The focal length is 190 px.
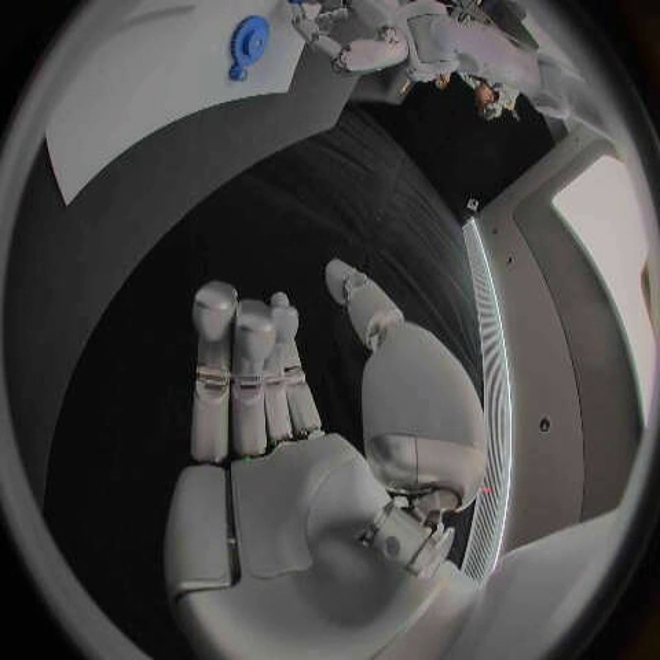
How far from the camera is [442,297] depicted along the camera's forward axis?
4.236 feet

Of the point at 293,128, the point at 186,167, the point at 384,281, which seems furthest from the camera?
the point at 384,281

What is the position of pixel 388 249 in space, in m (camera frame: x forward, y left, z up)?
(1.048, -0.386, 0.388)

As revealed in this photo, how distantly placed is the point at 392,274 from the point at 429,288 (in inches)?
17.32

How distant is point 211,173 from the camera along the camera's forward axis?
9.69 inches

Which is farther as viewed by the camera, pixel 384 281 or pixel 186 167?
pixel 384 281

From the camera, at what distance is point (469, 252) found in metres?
2.24

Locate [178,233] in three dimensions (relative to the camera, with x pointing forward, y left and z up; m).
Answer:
(0.238, 0.250, 0.130)

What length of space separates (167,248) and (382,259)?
3.232 ft

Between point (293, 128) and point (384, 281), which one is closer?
point (293, 128)

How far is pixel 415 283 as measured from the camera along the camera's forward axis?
3.669 feet

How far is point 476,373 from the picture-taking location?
132.3 cm

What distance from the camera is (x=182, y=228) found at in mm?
242

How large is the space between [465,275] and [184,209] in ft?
8.39

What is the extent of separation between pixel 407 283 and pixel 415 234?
0.54 m

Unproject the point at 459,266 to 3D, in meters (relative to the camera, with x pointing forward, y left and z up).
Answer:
(1.814, -1.614, 0.603)

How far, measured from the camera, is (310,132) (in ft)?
1.61

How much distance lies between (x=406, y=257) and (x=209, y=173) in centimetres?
118.0

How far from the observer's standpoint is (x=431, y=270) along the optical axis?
1310 mm

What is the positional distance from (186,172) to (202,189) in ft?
0.20

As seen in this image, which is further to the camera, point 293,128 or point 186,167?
point 293,128

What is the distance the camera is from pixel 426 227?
1521 millimetres

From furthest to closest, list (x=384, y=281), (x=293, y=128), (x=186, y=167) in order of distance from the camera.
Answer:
(x=384, y=281), (x=293, y=128), (x=186, y=167)
